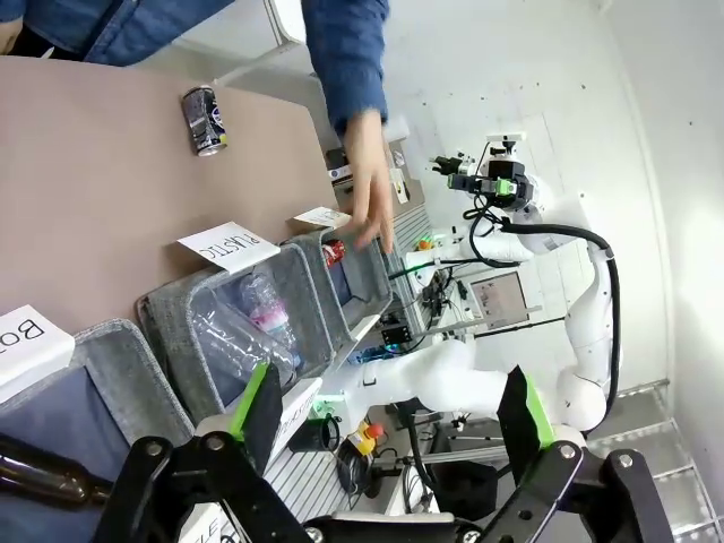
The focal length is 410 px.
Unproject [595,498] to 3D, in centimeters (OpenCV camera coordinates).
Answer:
(6.2, 5.8, 8.5)

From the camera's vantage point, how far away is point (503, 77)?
9.020 feet

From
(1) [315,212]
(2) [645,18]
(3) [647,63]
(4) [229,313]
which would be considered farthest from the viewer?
(3) [647,63]

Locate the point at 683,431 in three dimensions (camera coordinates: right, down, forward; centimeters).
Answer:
(297.0, 142.1, 275.6)

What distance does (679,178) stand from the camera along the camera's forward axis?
2.249 meters

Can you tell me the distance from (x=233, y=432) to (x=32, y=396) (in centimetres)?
36.6

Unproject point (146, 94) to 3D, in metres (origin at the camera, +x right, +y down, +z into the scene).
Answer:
(-0.334, -0.284, 0.532)

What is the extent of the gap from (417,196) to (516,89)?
1.206m

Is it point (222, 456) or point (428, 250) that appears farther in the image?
point (428, 250)

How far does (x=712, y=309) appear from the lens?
2157 mm

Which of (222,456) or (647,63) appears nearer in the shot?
(222,456)

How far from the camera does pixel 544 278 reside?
10.175 ft

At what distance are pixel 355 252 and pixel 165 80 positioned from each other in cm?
60.0

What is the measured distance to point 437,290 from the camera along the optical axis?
2.491m

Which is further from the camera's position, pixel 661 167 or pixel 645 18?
pixel 661 167

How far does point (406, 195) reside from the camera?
2407 mm

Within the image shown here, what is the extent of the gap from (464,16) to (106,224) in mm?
3148

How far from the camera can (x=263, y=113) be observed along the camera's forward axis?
32.91 inches

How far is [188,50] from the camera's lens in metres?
1.893

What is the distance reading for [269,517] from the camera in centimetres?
7.5

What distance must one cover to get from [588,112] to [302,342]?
3011 millimetres

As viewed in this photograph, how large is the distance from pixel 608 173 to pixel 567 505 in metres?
3.363

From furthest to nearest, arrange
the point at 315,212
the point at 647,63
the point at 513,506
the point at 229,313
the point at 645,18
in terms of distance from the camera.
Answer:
the point at 647,63, the point at 645,18, the point at 315,212, the point at 229,313, the point at 513,506
